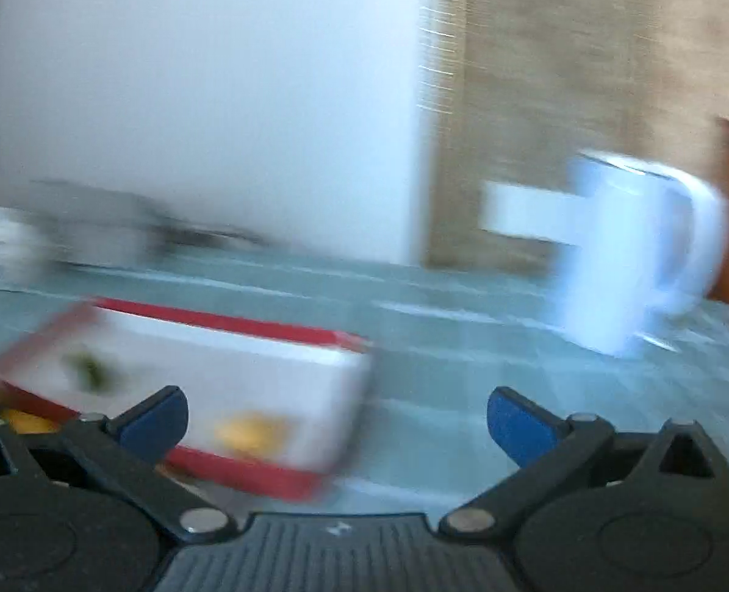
Operator: Pick the farther one: pixel (604, 405) or pixel (501, 494).
A) pixel (604, 405) B) pixel (501, 494)
Robot: A)
Operator: Pick the farther one: pixel (437, 260) or pixel (136, 260).
A) pixel (437, 260) B) pixel (136, 260)
Robot: A)
Operator: Pick the farther one: pixel (396, 471) or pixel (687, 158).
A) pixel (396, 471) B) pixel (687, 158)
Robot: B)
Operator: How far does pixel (188, 27) lie from the point of view of this shot?
A) 33.7 centimetres B) 121.3 centimetres C) 51.7 centimetres D) 79.2 centimetres
Robot: D)
